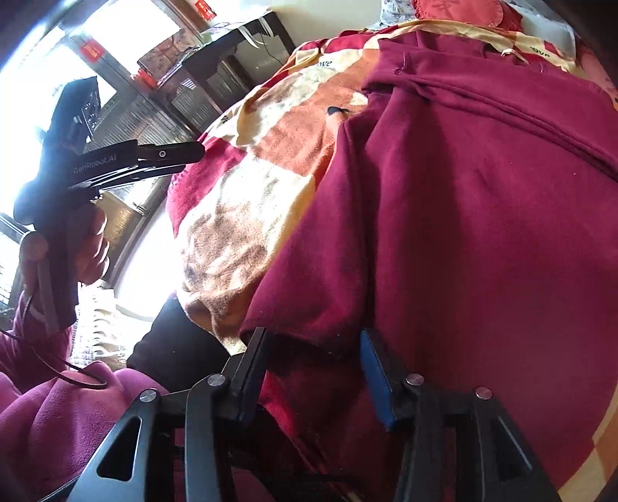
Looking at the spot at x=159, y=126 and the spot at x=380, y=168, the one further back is the spot at x=159, y=126.
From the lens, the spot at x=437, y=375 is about 10.0 cm away.
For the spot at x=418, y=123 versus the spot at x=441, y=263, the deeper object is the spot at x=418, y=123.
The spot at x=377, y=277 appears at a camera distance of 12.5 cm.
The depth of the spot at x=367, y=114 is 19.8 cm.
